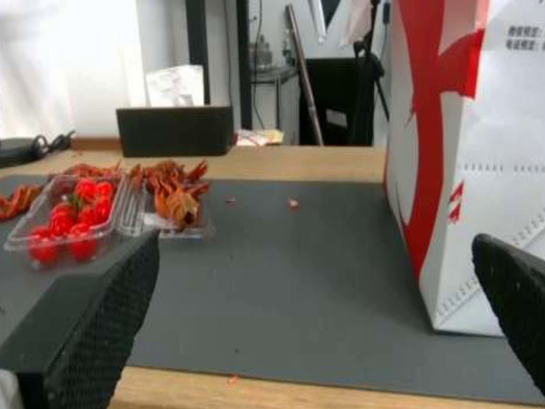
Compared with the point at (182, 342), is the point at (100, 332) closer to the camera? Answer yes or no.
yes
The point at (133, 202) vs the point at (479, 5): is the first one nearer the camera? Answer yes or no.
no
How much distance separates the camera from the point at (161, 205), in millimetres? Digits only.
464
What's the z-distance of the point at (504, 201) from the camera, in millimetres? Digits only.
242
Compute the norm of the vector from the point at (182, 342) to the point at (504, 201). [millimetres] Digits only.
238
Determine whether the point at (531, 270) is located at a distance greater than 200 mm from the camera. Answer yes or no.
no
